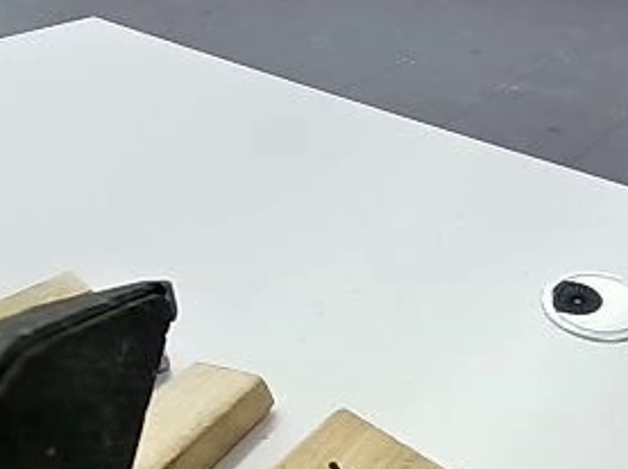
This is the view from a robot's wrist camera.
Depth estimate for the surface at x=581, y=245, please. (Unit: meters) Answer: 0.388 m.
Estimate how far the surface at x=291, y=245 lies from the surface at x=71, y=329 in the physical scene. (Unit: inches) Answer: Close to 13.2 in.
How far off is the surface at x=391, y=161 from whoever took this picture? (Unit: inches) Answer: Somewhere near 19.6 in.
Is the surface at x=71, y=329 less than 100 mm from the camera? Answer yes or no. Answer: Yes
